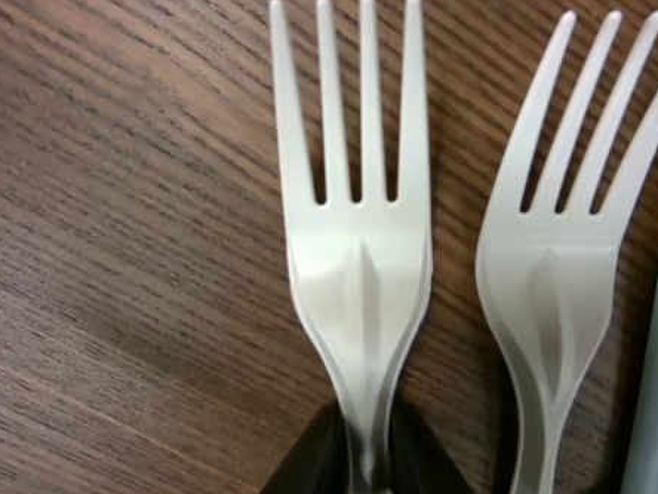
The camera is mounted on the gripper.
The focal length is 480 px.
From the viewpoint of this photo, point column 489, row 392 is 9.5 cm away.
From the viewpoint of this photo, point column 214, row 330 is 9.8 cm away.
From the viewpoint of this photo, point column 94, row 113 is 9.3 cm away.
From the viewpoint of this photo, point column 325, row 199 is 8.9 cm away.
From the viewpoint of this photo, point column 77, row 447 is 10.5 cm away.
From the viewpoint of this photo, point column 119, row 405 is 10.3 cm away.
